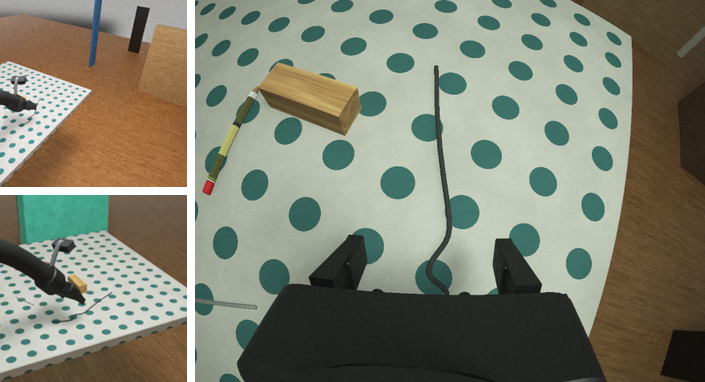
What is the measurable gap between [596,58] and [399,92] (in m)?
0.254

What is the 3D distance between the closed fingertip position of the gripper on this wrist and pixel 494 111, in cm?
15.7

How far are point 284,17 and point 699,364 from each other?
1585mm

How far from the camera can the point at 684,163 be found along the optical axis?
1.232m

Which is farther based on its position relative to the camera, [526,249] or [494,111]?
[494,111]

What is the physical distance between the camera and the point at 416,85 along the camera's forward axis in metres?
0.257

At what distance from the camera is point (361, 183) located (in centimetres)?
22.1

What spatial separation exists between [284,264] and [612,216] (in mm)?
286

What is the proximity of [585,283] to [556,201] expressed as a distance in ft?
0.250

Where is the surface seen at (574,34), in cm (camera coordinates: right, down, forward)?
(16.3, -20.7, 32.3)

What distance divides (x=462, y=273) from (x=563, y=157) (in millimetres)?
141

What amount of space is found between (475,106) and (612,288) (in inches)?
42.23

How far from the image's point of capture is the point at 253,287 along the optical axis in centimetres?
18.3

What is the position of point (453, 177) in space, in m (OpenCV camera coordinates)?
(0.003, -0.011, 0.235)

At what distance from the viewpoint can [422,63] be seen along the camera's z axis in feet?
0.874

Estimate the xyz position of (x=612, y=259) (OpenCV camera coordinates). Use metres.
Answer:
(0.659, 0.276, 1.036)

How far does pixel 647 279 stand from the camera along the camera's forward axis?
1.032 m

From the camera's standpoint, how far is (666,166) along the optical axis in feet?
4.071

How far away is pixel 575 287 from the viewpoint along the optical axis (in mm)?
221

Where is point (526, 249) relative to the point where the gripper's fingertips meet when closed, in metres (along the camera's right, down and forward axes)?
(0.072, 0.013, 0.066)

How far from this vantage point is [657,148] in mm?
1266
